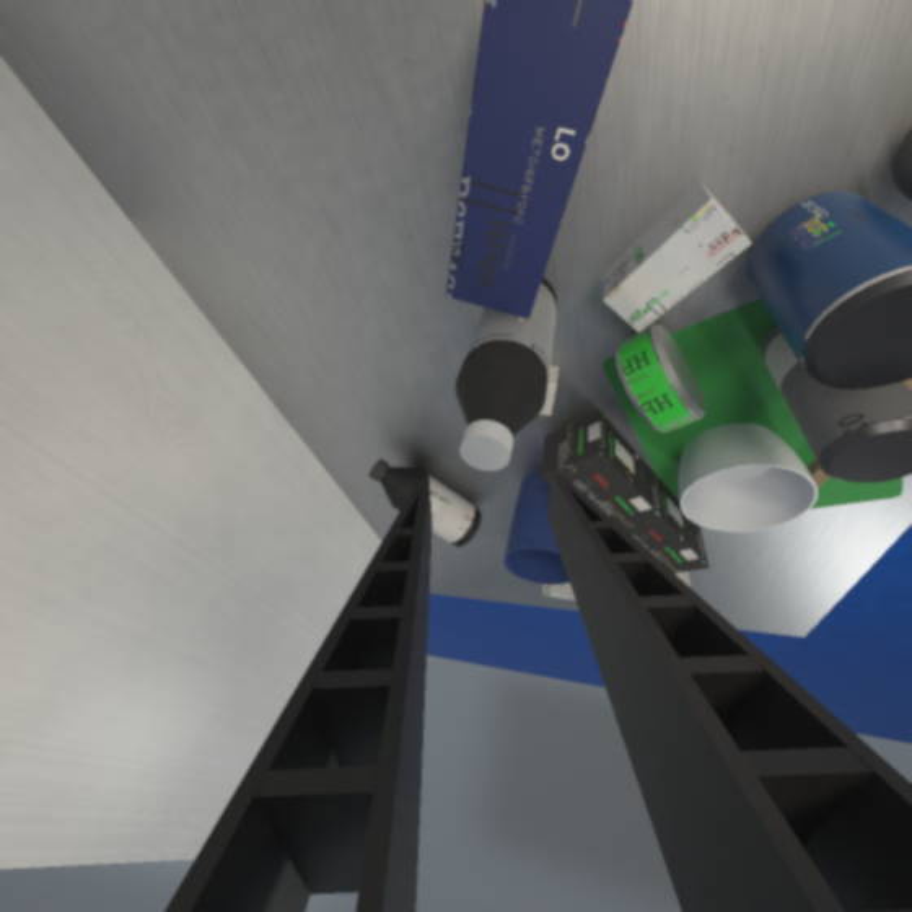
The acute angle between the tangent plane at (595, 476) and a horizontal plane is 0 deg.
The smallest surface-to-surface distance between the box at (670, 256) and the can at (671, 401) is 0.6 cm.
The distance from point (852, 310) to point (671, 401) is 10.8 cm.
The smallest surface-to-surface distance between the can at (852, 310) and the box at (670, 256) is 1.9 cm.
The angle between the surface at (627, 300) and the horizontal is 0 deg.
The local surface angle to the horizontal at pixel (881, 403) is 90 deg.
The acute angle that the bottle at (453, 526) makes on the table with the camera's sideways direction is 39 deg.
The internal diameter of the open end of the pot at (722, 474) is 10.3 cm.
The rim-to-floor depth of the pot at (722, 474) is 5.8 cm.
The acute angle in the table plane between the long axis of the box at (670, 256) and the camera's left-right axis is 57 deg.
